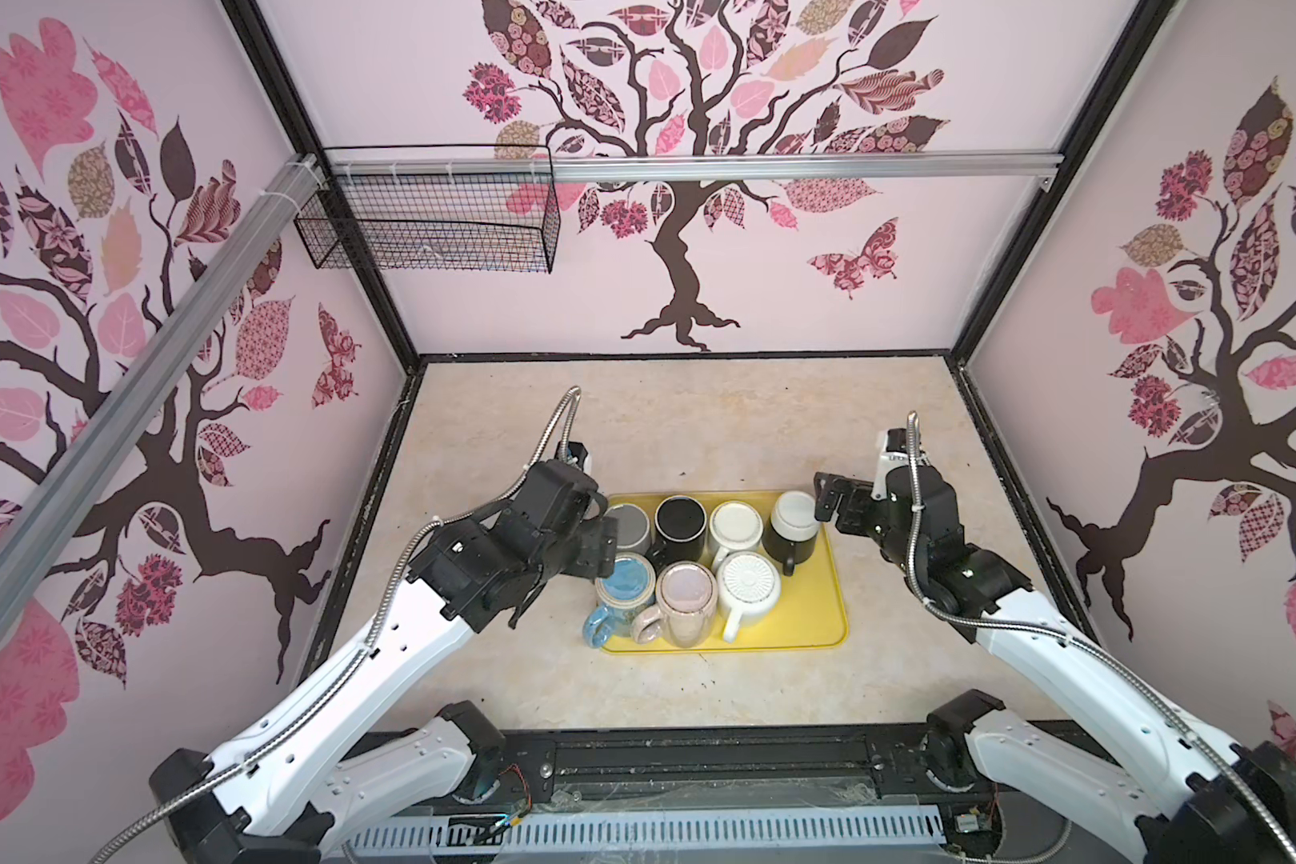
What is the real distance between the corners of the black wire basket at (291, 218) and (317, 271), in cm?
8.2
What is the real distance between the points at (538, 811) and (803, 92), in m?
1.061
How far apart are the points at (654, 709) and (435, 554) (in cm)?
47.3
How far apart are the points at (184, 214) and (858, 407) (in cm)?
109.2
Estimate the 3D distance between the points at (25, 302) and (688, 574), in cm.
74.2
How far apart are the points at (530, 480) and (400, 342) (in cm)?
80.1
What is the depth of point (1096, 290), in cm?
90.6
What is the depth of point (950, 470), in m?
1.060
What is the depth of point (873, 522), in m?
0.703
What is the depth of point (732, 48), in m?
0.831
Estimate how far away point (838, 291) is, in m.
1.185
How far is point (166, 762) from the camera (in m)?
0.392
